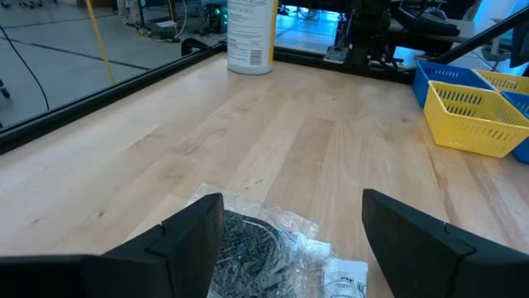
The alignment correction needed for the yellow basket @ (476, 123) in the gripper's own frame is 27.2 centimeters right and 3.1 centimeters down.
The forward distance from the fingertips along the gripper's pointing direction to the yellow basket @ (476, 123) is 25.3 centimeters.
